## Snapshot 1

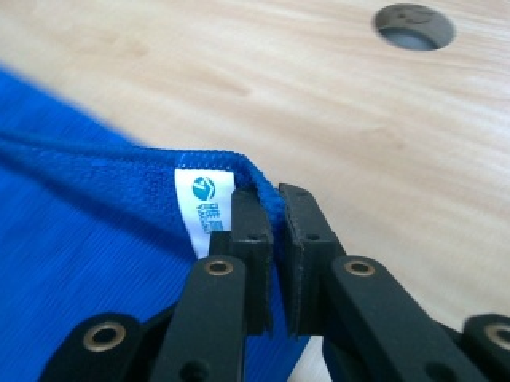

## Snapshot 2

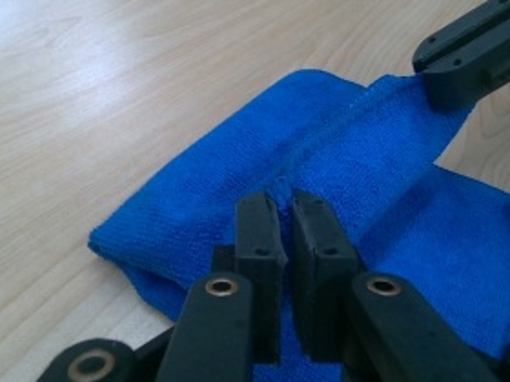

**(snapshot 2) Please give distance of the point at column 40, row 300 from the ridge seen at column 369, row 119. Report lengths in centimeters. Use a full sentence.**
The straight-line distance between the point at column 40, row 300 and the ridge seen at column 369, row 119 is 14.8 cm.

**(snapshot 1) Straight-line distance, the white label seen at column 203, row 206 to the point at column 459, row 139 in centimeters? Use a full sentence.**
From the white label seen at column 203, row 206 to the point at column 459, row 139 it is 13.6 cm.

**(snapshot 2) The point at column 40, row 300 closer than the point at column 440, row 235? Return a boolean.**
true

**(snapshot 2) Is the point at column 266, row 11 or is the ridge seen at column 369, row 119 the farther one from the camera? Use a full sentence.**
Of the point at column 266, row 11 and the ridge seen at column 369, row 119, the camera is farther from the point at column 266, row 11.

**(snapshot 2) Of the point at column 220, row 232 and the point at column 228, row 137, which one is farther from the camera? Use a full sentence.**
Between the point at column 228, row 137 and the point at column 220, row 232, the greater distance from the camera belongs to the point at column 228, row 137.

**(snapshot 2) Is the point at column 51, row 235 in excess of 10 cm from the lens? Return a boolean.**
true

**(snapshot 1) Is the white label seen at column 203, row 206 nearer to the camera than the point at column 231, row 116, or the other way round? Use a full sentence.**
Looking at the point at column 231, row 116 and the white label seen at column 203, row 206, the camera sits closer to the white label seen at column 203, row 206.

